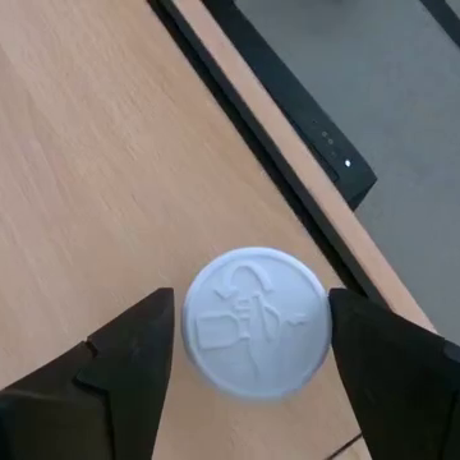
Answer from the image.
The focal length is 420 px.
Edge to edge, how wide is the white-capped medicine bottle at (257, 323) (m)?
=> 0.035 m.
Camera distance of the white-capped medicine bottle at (257, 323) (m)?
=> 0.099 m.
